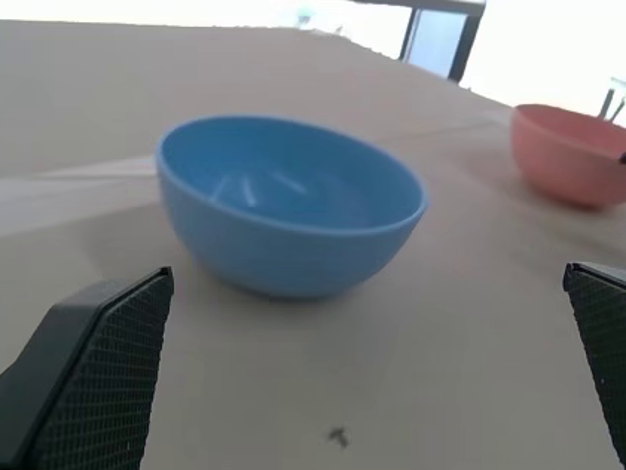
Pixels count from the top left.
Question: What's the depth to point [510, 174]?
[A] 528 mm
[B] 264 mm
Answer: A

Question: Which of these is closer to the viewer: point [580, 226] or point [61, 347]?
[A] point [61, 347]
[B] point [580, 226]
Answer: A

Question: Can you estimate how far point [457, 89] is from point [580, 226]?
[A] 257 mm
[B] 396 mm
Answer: B

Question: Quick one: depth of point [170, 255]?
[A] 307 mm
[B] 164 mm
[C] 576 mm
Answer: A

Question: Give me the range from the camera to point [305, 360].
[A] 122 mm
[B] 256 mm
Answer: B

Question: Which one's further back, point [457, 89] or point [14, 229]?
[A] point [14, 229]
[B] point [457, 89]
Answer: B

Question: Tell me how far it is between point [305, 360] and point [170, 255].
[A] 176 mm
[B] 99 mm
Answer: B

